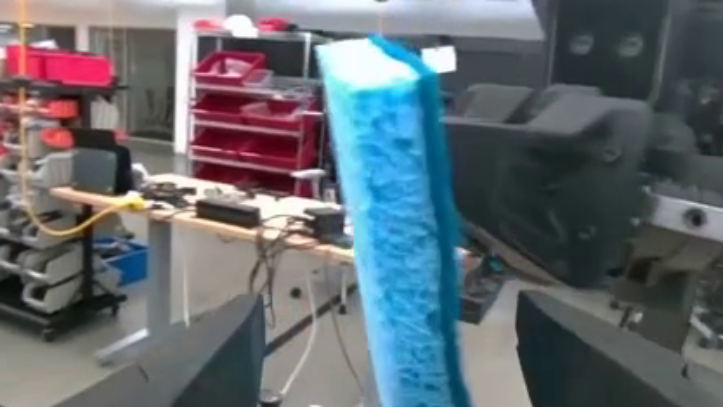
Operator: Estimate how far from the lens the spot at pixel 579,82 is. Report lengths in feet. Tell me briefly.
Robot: The camera is separated from the spot at pixel 579,82 by 0.7 feet.
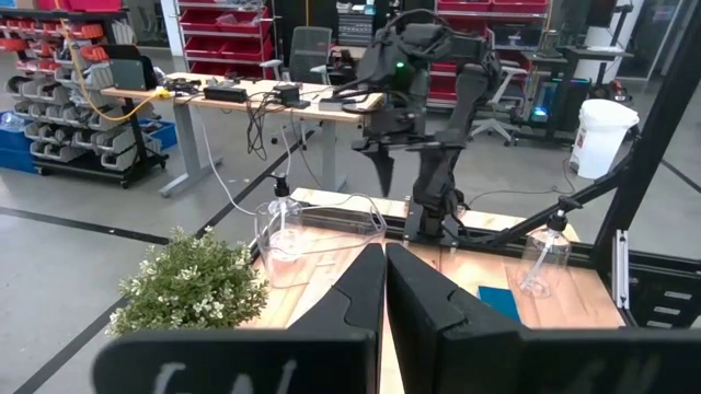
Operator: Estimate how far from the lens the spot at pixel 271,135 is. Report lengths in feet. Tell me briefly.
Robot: The camera is separated from the spot at pixel 271,135 by 12.2 feet.
